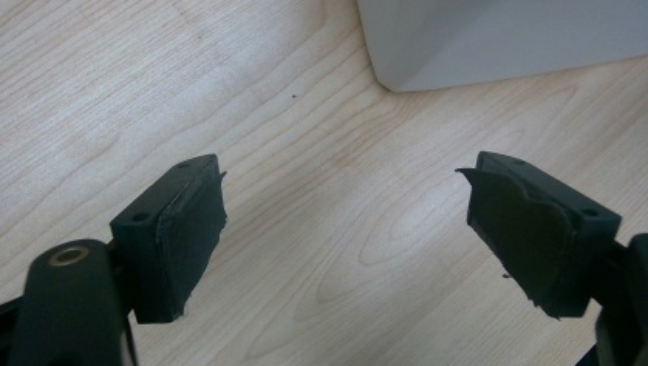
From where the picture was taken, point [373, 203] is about 0.19 meters away.
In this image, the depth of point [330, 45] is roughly 0.19 meters.
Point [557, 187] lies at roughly 0.08 meters from the camera.
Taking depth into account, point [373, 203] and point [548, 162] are 0.11 meters apart.
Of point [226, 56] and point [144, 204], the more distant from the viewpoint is point [226, 56].
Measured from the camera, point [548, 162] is 0.20 meters away.
